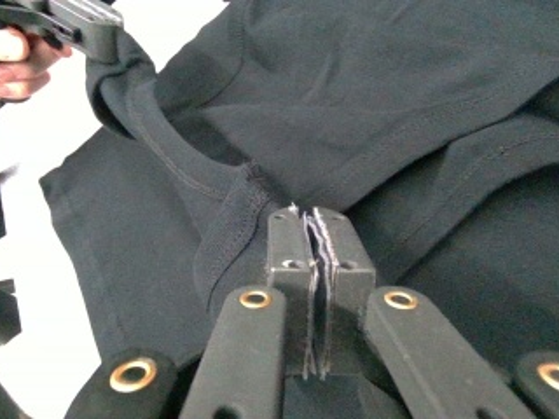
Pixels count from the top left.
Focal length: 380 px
> Out of pixel (324, 229) and pixel (465, 261), which one is the farther away?
pixel (465, 261)
> Out of pixel (320, 21) and pixel (144, 100), which one is the farther away?
pixel (320, 21)
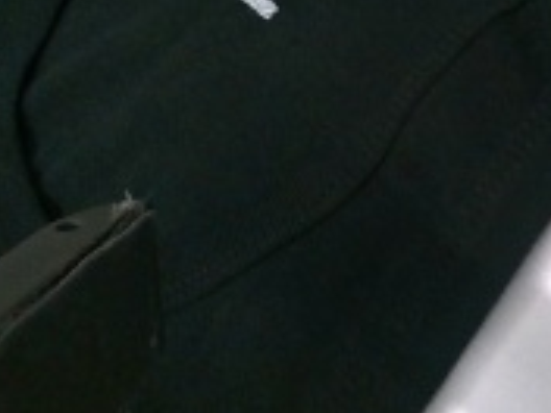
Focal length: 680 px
> Out of pixel (308, 364) and pixel (42, 308), which one is the farther away?
pixel (308, 364)
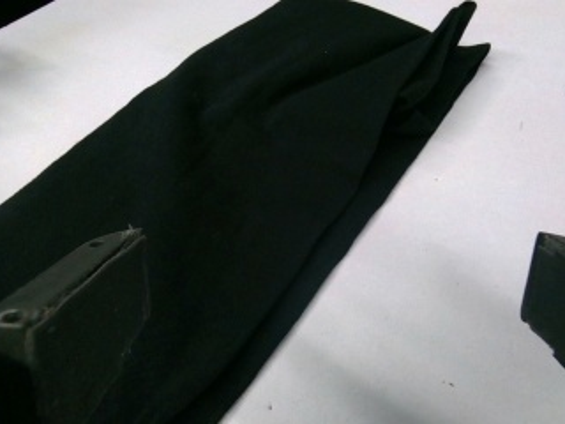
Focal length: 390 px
> Out of pixel (369, 265) and pixel (451, 154), which one is the farther away?
pixel (451, 154)
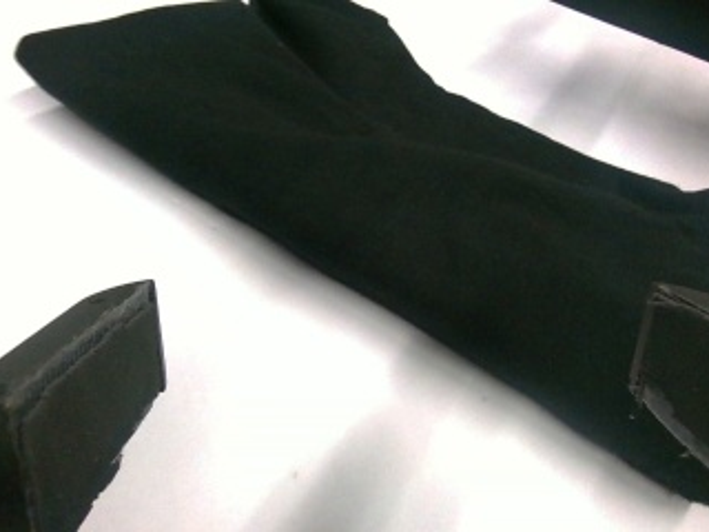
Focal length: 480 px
> Out of pixel (300, 202) and pixel (311, 127), which one is the farther away?
pixel (311, 127)
